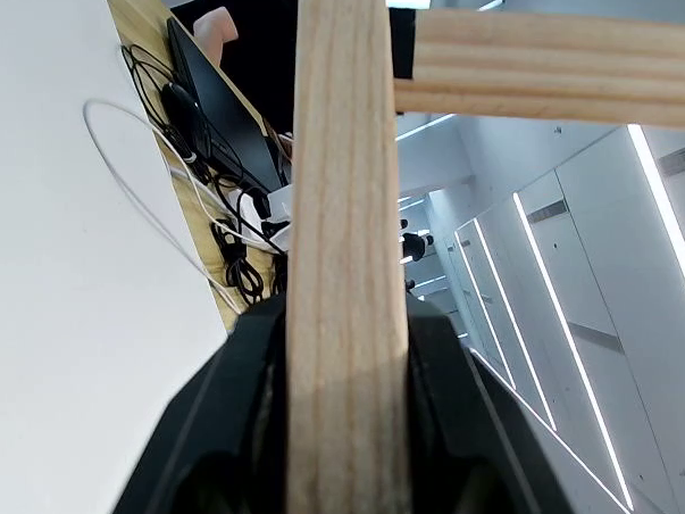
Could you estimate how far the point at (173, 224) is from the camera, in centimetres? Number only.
39.7
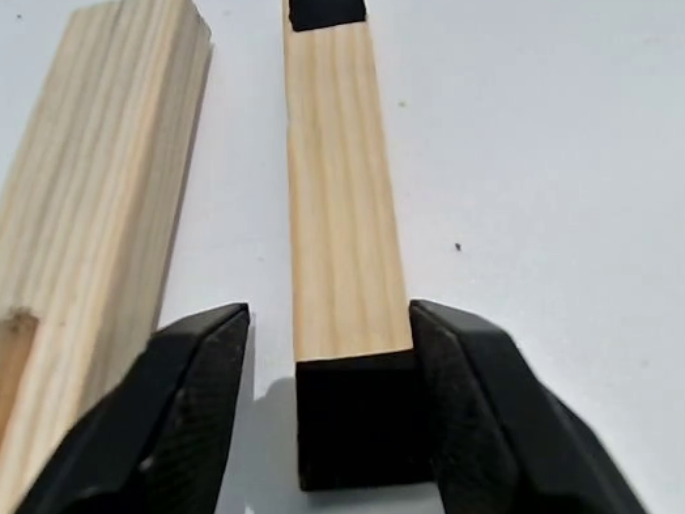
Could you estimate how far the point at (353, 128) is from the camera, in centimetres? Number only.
10.5
